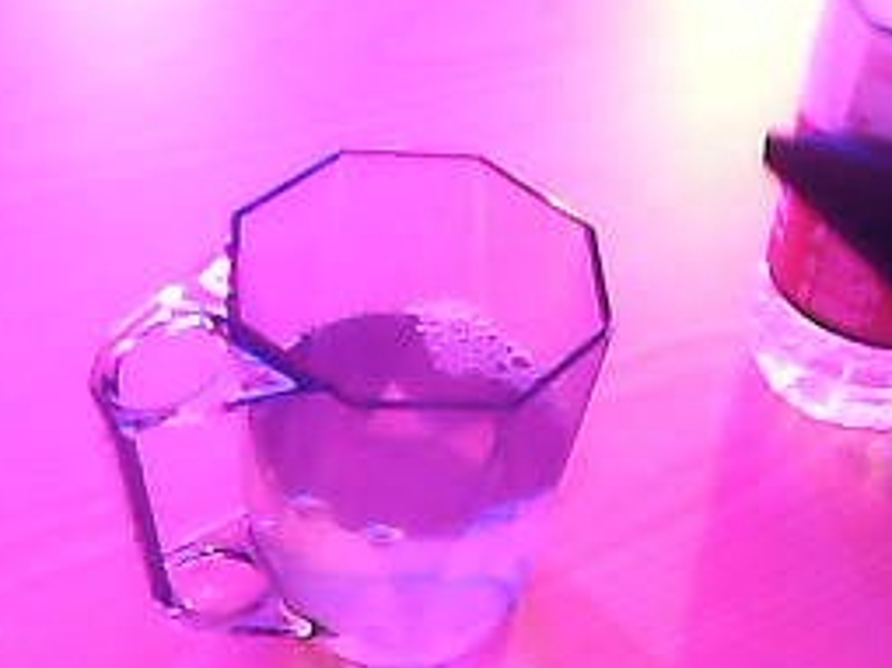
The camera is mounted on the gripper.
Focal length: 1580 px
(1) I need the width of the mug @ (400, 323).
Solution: 94 millimeters.
